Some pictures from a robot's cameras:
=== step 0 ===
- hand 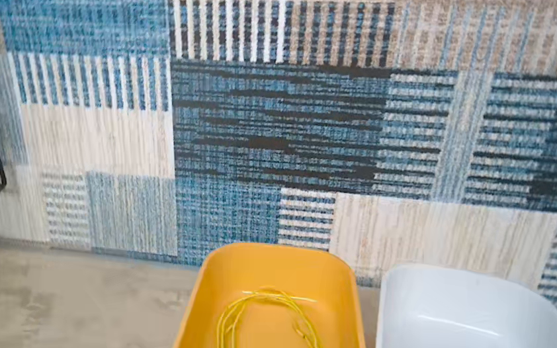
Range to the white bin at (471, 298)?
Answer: 50.3 cm
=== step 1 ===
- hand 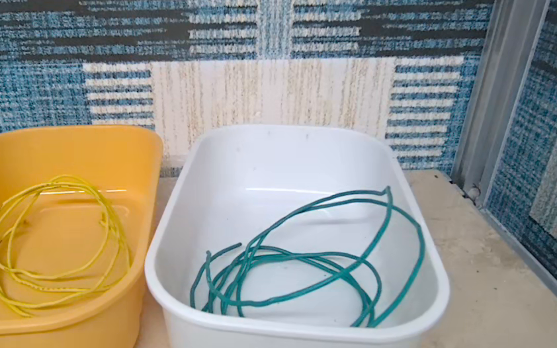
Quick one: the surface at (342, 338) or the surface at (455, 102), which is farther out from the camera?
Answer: the surface at (455, 102)
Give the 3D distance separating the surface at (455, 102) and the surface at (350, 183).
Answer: 18.1 cm
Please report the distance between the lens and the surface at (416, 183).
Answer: 47.7 cm
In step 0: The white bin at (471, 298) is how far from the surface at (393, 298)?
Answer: 8.4 cm
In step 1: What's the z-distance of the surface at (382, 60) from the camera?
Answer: 49.4 cm
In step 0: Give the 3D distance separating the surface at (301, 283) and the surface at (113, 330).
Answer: 22.0 cm
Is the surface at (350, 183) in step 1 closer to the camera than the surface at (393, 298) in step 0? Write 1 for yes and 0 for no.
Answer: 1
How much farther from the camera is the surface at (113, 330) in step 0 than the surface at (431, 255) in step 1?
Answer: 21.3 cm
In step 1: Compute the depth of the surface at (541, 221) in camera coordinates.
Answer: 45.7 cm
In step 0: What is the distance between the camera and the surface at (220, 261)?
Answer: 50.7 cm
